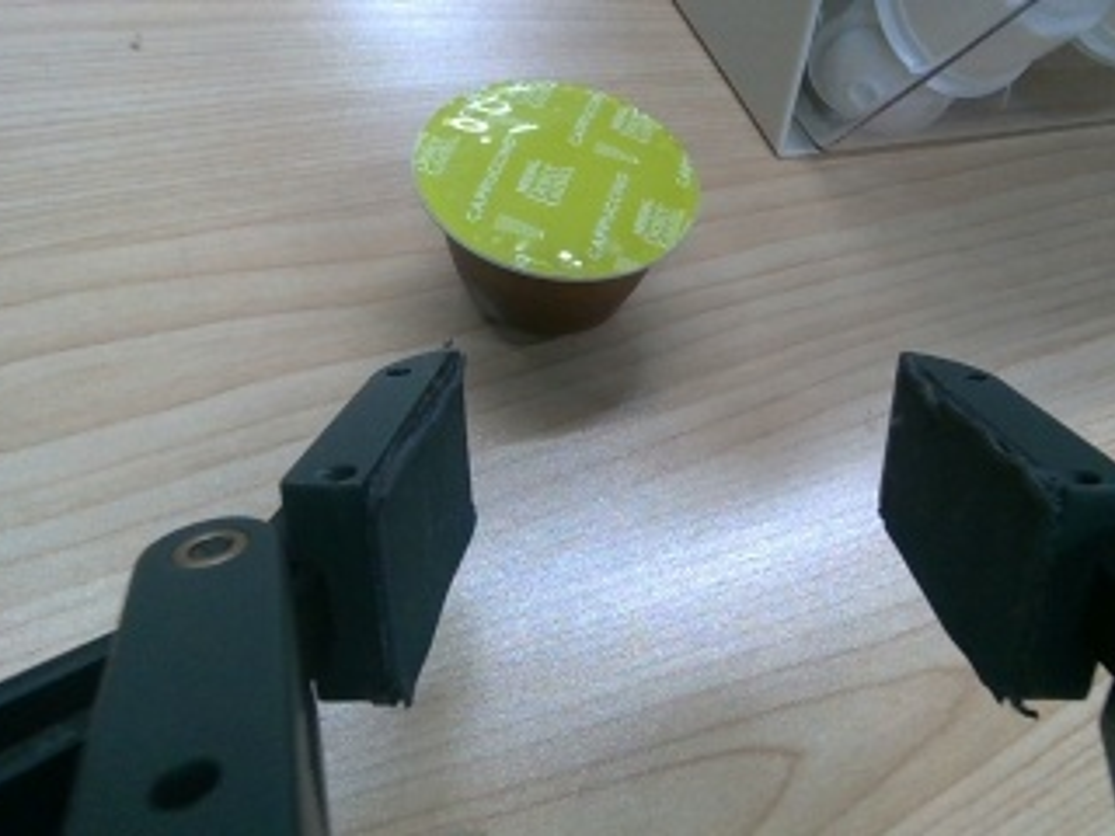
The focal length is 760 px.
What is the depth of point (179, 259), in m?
0.157
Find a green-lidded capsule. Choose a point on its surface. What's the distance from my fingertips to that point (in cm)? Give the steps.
Where the fingertips would meet: pixel (664, 385), depth: about 10.8 cm
Green-lidded capsule: pixel (555, 200), depth: about 13.6 cm
Forward = object depth - fingertip depth = 13.6 - 10.8 = 2.8 cm
Right of the fingertips: about -1.8 cm
Down from the fingertips: about -3.4 cm
Total distance = sqrt(forward^2 + right^2 + down^2) = sqrt(2.8^2 + (-1.8)^2 + (-3.4)^2) = 4.8 cm
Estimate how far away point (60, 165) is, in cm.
16.4
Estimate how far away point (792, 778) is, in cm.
12.6
